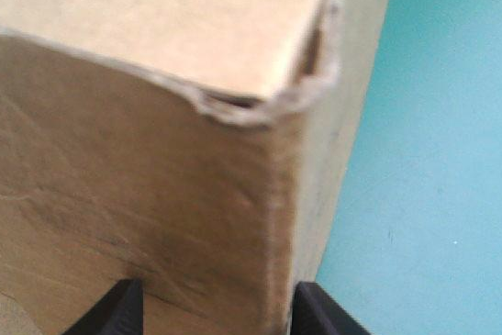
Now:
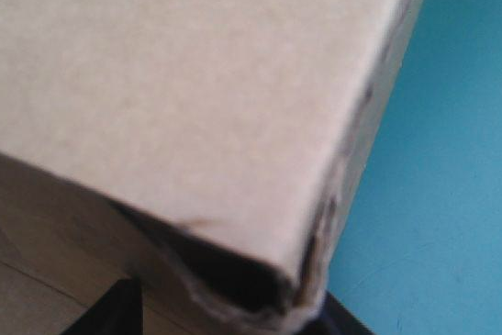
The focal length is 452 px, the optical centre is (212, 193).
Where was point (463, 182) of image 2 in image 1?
[438, 104]
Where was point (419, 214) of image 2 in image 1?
[401, 136]
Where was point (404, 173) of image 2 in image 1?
[384, 101]
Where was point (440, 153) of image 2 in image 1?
[415, 80]
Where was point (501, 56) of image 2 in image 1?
out of view
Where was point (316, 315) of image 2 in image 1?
on the gripper
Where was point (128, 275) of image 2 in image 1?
on the gripper
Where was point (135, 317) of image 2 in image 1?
on the gripper
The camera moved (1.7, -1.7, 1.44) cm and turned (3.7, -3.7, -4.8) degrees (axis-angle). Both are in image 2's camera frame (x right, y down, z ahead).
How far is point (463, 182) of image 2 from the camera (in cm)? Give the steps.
Same point in image 1: (438, 104)
Lens distortion: small
Corrected for the turn = (438, 104) rotated by (-3.7, 3.7, 4.8) degrees = (479, 152)
Parallax in y = 152 - 182 = -30 px
Pixels from centre = 152 - 193 = -41 px
Depth = (focal length * move down - pixels from centre * move ahead) / parallax = (452 * (-1.7) - (-41) * 1.44) / (-30) = (-768.4 - (-59.04)) / (-30) = -709.36 / (-30) = 23.6 cm
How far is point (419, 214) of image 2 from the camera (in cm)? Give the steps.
Same point in image 1: (401, 136)
Lens distortion: small
Corrected for the turn = (401, 136) rotated by (-3.7, 3.7, 4.8) degrees = (438, 182)
Parallax in y = 182 - 214 = -32 px
Pixels from centre = 182 - 193 = -11 px
Depth = (focal length * move down - pixels from centre * move ahead) / parallax = (452 * (-1.7) - (-11) * 1.44) / (-32) = (-768.4 - (-15.84)) / (-32) = -752.56 / (-32) = 23.5 cm
